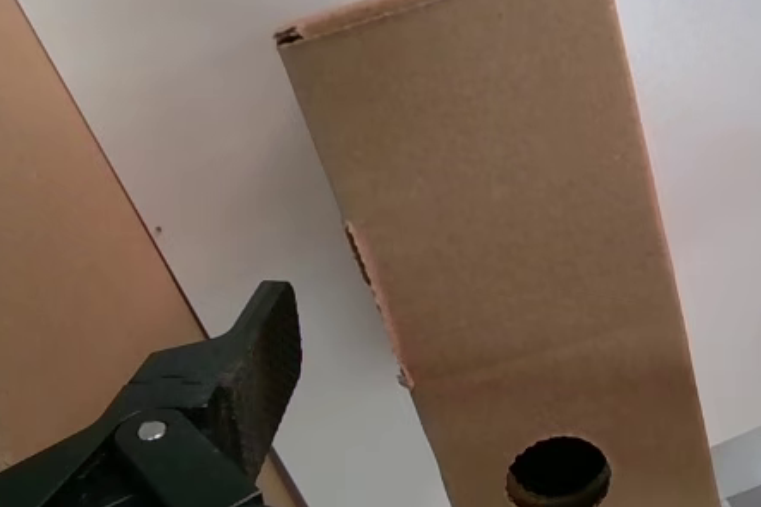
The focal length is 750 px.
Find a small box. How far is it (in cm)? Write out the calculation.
Position in the image: (500, 207)
Endpoints: (396, 353), (672, 270)
Span in the image = √((672 - 396)² + (353 - 270)²) = 288 px
True span ≈ 5.1 cm
Depth = focal length × true span / span in the image = 750 × 5.1 / 288 = 13.3 cm
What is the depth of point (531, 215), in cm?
12.6
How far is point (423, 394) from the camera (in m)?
0.138
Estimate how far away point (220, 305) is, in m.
0.395
